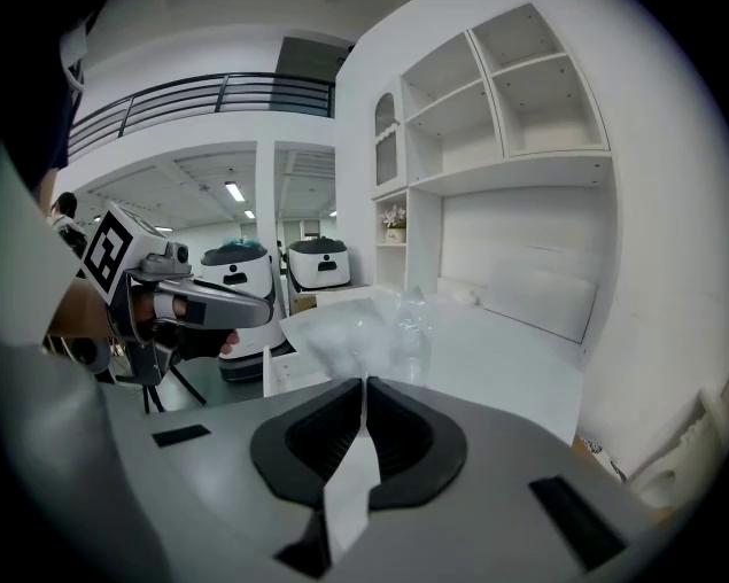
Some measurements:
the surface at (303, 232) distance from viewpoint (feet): 12.1
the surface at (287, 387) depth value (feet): 1.4
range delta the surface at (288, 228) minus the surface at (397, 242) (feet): 9.0
